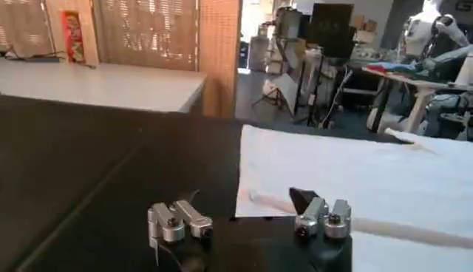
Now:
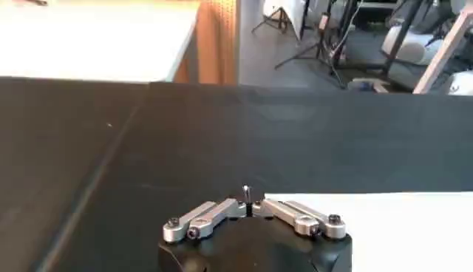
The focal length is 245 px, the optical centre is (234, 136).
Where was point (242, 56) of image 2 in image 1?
hidden
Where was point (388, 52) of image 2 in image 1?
[370, 127]
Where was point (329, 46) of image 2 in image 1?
[318, 119]
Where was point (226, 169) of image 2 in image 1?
[214, 153]
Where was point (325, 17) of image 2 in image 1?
[313, 95]
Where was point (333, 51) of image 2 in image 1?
[321, 123]
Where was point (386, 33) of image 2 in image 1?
[369, 113]
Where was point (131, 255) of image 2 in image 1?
[153, 181]
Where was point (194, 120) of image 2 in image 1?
[196, 131]
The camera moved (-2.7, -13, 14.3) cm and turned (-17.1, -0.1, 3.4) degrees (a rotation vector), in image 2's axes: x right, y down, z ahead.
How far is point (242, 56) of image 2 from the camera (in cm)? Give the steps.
Match in image 1: hidden, so can't triangulate
Estimated depth ≈ 255.1 cm
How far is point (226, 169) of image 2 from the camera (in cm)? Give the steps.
Match in image 1: (214, 153)
Lens distortion: small
With the camera's turn undone = (214, 153) rotated by (17.1, 0.1, -3.4) degrees = (213, 80)
Parallax in y = 80 - 169 = -89 px
Pixels from centre = 80 - 136 = -56 px
Depth = (focal length · move down - pixels from centre · move ahead) / parallax = (245 · (-13) - (-56) · 14.3) / (-89) = (-3185 - (-800.8)) / (-89) = -2384.2 / (-89) = 26.8 cm
